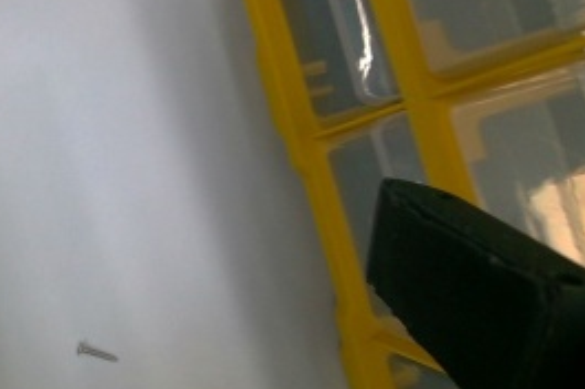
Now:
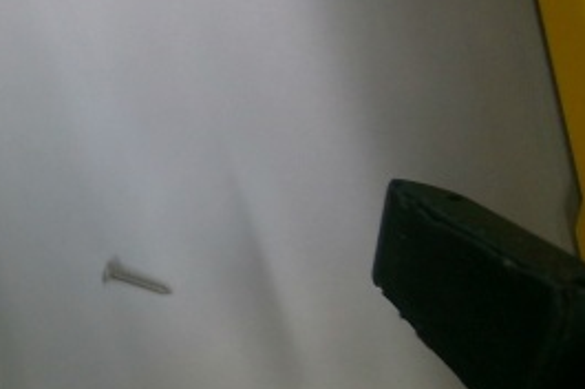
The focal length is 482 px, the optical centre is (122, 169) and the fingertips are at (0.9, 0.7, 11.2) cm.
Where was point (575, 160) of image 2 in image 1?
[332, 280]
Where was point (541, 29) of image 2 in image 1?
[312, 208]
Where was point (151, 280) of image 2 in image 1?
[106, 352]
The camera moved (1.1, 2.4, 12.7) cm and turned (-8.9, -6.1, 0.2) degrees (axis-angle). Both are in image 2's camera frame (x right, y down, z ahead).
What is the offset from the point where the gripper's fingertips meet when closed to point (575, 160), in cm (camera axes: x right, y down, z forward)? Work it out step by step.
Same point in image 1: (332, 280)
Lens distortion: small
Corrected for the turn = (332, 280) rotated by (8.9, 6.1, -0.2) degrees = (391, 206)
Disparity in x = 391 − 575 = -184 px
Pixels from centre = 391 − 122 = 269 px
Depth = (focal length × move right − pixels from centre × move ahead) ÷ disparity = (482 × 1.1 − 269 × 12.7) ÷ (-184) = (530.2 − 3416.3) ÷ (-184) = -2886.1 ÷ (-184) = 15.7 cm
Right of the camera = (x − centre x) × depth ÷ focal length = (575 − 122) × 15.7 ÷ 482 = 14.8 cm
Down from the camera = (y − centre y) × depth ÷ focal length = (160 − 169) × 15.7 ÷ 482 = -0.3 cm
Offset = (right, down, depth) − fingertips = (14.8, -0.3, 15.7) − (0.9, 0.7, 11.2) = (13.9, -1.0, 4.5) cm
Between the fingers? no
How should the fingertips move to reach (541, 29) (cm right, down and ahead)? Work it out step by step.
Same point in image 1: (312, 208)
Lens distortion: small
Corrected for the turn = (312, 208) rotated by (8.9, 6.1, -0.2) degrees = (374, 132)
Disparity in x = 374 − 541 = -167 px
Pixels from centre = 374 − 122 = 252 px
Depth = (focal length × move right − pixels from centre × move ahead) ÷ disparity = (482 × 1.1 − 252 × 12.7) ÷ (-167) = (530.2 − 3200.4) ÷ (-167) = -2670.2 ÷ (-167) = 16.0 cm
Right of the camera ≈ 14.1 cm
Down from the camera ≈ -4.7 cm
Offset = (right, down, depth) − fingertips = (14.1, -4.7, 16.0) − (0.9, 0.7, 11.2) = (13.2, -5.4, 4.8) cm
Between the fingers? no
